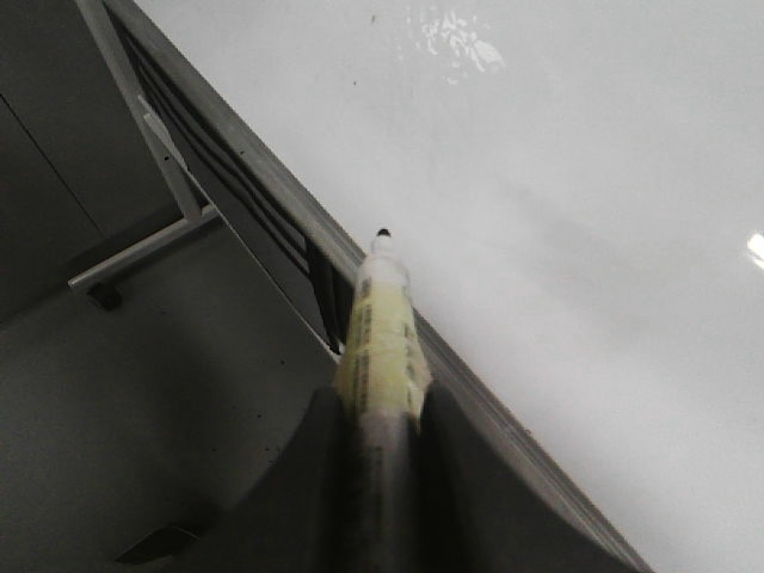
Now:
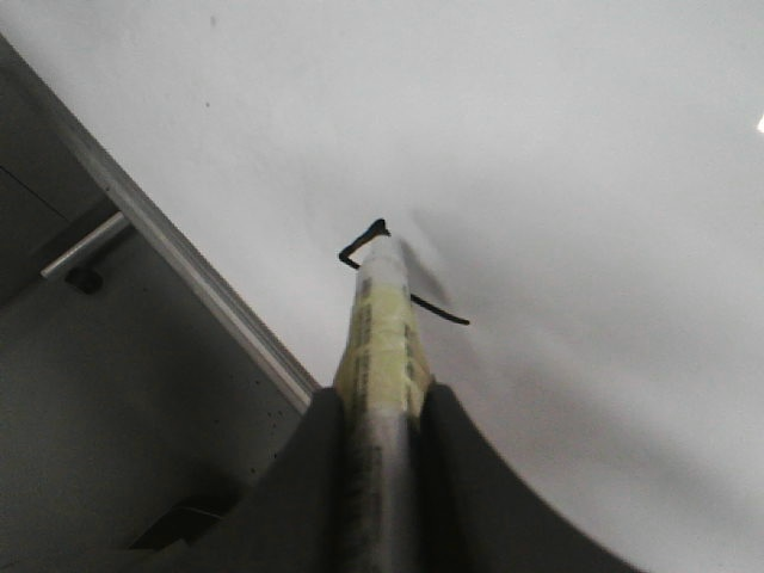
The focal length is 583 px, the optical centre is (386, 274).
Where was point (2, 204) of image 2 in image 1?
[50, 211]
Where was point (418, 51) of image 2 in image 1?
[548, 40]
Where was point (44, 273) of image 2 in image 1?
[71, 284]
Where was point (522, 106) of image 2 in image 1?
[627, 78]
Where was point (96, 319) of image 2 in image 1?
[109, 335]
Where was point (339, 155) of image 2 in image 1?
[466, 119]
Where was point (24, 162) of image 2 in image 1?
[80, 175]
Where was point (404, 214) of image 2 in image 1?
[516, 162]
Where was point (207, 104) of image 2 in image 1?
[352, 82]
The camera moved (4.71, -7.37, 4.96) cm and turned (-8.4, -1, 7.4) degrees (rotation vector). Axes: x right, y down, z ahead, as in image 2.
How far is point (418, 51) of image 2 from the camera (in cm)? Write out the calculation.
Same point in image 1: (548, 40)
Lens distortion: small
Corrected for the turn = (548, 40) rotated by (8.4, 1, -7.4) degrees = (532, -89)
Disparity in y = -89 − 51 = -140 px
Pixels from centre = -89 − 274 = -363 px
Depth = (focal length × move down − pixels from centre × move ahead) ÷ disparity = (583 × (-7.37) − (-363) × 4.96) ÷ (-140) = (-4296.71 − (-1800.48)) ÷ (-140) = -2496.23 ÷ (-140) = 17.8 cm
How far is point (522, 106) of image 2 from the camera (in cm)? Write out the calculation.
Same point in image 1: (627, 78)
Lens distortion: small
Corrected for the turn = (627, 78) rotated by (8.4, 1, -7.4) degrees = (621, -58)
Disparity in y = -58 − 106 = -164 px
Pixels from centre = -58 − 274 = -332 px
Depth = (focal length × move down − pixels from centre × move ahead) ÷ disparity = (583 × (-7.37) − (-332) × 4.96) ÷ (-164) = (-4296.71 − (-1646.72)) ÷ (-164) = -2649.99 ÷ (-164) = 16.2 cm
